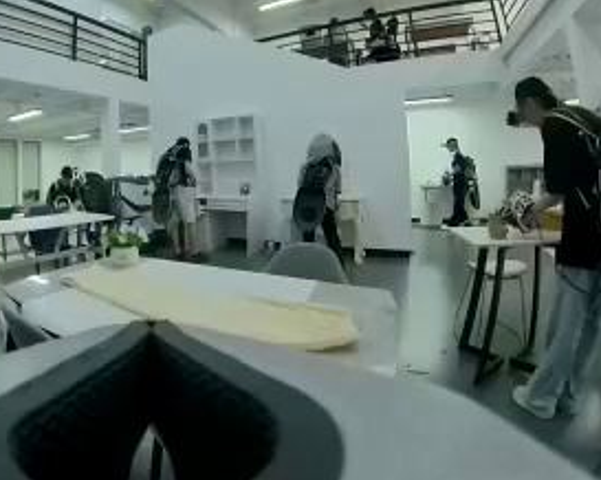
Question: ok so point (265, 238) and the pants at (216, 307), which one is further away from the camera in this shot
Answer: Point (265, 238)

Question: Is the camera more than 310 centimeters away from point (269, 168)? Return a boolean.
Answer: True

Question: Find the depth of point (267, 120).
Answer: 457 centimeters

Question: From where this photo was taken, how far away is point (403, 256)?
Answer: 461 centimeters

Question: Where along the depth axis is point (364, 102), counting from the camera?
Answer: 428 centimeters

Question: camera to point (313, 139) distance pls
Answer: 442 centimeters

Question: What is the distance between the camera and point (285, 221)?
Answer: 469 centimeters

